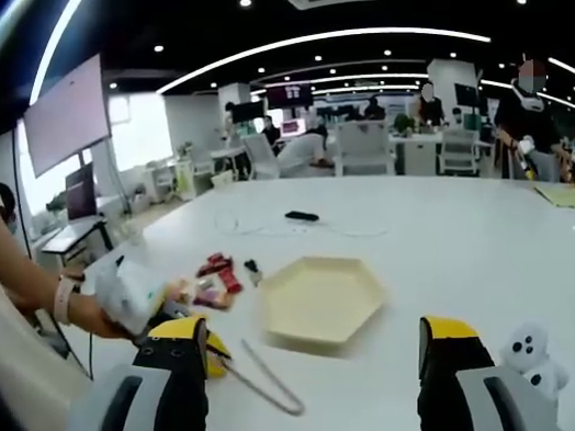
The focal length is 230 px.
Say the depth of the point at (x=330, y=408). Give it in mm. 199mm
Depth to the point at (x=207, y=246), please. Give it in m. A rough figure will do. 0.65m
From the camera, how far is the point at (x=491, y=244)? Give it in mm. 397mm
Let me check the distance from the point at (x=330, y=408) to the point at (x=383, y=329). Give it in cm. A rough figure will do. 15cm
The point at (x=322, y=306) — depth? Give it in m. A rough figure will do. 0.36m
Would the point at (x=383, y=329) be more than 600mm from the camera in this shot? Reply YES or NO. NO
